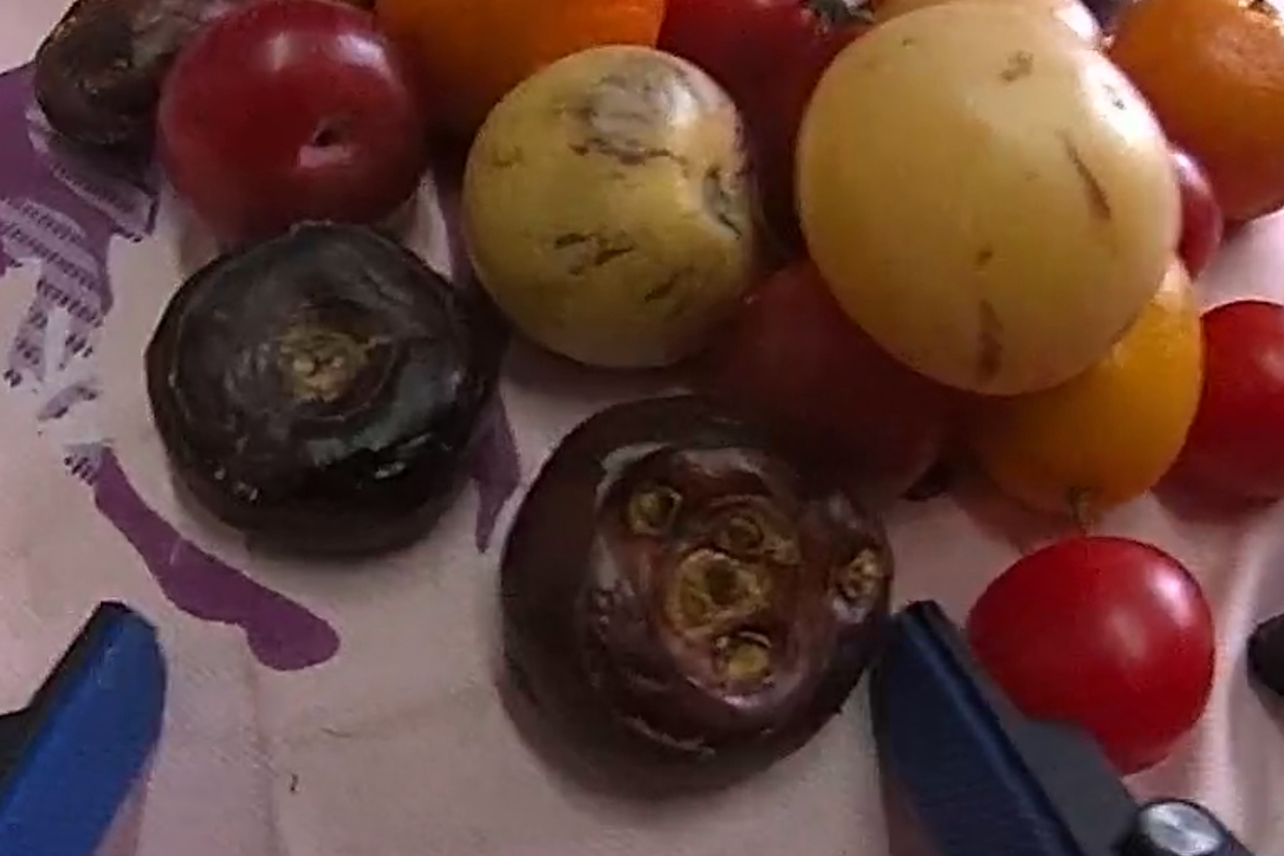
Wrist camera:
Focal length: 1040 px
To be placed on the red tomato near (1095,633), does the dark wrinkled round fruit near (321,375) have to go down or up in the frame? down
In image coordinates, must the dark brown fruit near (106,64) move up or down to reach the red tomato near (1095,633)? down
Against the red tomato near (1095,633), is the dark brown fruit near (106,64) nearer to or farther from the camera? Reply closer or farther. farther
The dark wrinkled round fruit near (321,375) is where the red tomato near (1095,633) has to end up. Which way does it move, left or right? left
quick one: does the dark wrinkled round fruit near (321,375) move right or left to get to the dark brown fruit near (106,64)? left
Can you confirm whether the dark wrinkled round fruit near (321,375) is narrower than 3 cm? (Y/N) N
